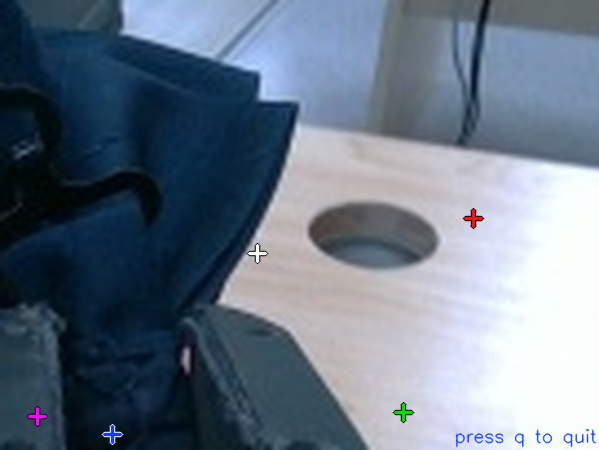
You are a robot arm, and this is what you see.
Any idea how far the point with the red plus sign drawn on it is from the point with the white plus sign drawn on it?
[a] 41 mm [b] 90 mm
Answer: [b] 90 mm
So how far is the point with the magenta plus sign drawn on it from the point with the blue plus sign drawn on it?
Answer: 20 mm
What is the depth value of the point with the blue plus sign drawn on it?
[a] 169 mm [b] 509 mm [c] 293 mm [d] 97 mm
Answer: [d] 97 mm
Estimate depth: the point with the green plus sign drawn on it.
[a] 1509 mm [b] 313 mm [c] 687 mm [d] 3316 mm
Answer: [b] 313 mm
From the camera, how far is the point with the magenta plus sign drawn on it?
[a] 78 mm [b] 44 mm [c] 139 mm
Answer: [a] 78 mm
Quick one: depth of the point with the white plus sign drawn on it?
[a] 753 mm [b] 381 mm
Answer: [b] 381 mm
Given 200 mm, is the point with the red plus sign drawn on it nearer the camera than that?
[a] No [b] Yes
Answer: [a] No
